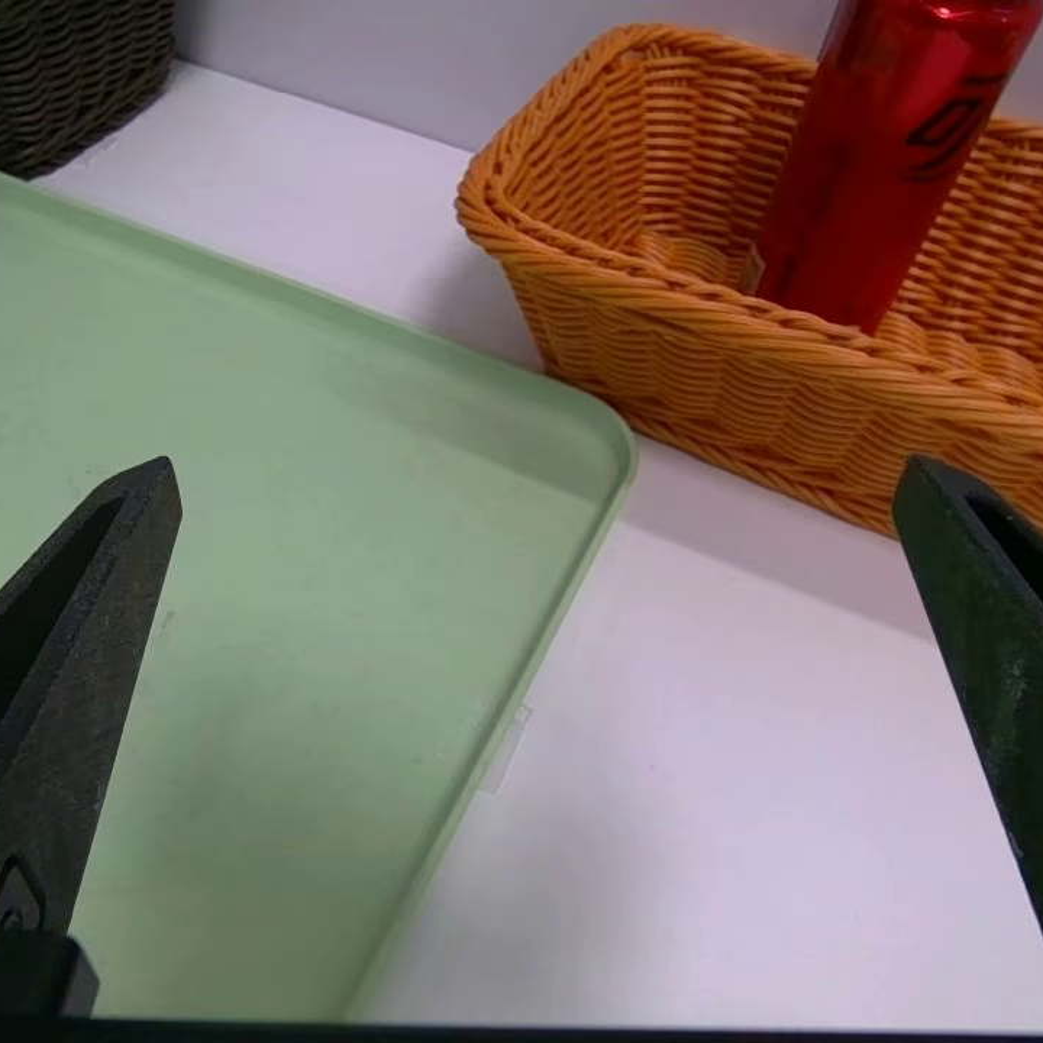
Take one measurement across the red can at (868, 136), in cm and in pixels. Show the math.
True size ≈ 5.4 cm
Opposite edges: (801, 112), (961, 170)
Apparent size = √((961 − 801)² + (170 − 112)²) = 170 px
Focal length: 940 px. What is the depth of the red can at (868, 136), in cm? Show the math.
Depth = focal length × true size ÷ apparent size = 940 × 5.4 ÷ 170 = 29.9 cm
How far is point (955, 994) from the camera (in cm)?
23.3
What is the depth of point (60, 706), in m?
0.082
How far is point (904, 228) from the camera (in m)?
0.314
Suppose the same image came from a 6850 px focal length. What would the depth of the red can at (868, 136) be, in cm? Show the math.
Depth = focal length × true size ÷ apparent size = 6850 × 5.4 ÷ 170 = 217.6 cm
